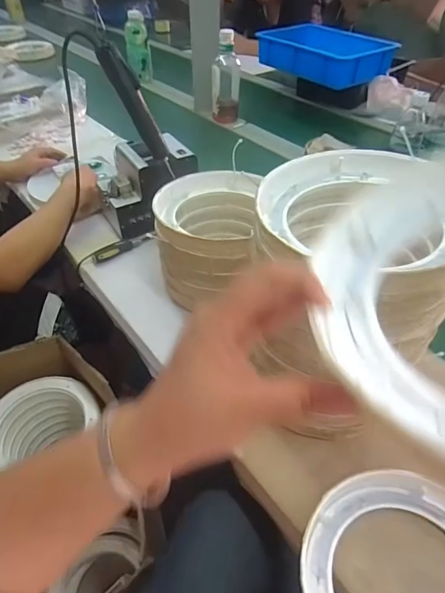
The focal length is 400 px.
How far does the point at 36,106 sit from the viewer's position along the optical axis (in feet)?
3.711

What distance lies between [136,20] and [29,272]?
1.039 meters

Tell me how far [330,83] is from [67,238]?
0.909 meters

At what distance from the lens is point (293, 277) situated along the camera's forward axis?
0.635ft

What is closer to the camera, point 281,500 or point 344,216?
point 344,216

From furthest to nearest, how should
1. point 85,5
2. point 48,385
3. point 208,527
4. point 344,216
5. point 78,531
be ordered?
point 85,5 → point 48,385 → point 208,527 → point 78,531 → point 344,216

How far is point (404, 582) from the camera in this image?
0.402 metres

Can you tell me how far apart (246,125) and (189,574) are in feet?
3.666

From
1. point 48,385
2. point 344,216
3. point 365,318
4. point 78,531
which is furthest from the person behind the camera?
point 48,385

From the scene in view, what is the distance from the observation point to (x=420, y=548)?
422 millimetres

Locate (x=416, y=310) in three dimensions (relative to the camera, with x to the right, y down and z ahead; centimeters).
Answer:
(17.4, 1.2, 36.1)

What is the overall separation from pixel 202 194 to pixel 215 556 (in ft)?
1.734

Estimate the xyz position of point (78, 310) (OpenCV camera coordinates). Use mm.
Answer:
(-342, 32, 956)

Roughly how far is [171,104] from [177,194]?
71.1 cm

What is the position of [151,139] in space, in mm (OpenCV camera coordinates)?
(-125, -277, 710)

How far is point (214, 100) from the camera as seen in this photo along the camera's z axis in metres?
1.161

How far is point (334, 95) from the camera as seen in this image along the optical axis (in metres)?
1.292

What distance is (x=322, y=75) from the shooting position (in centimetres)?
120.3

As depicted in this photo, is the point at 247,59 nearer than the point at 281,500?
No

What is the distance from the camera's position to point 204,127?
1.266 m

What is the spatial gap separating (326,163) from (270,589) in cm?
50.5

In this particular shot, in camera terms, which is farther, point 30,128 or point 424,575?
point 30,128

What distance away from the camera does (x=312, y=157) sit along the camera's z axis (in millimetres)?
461
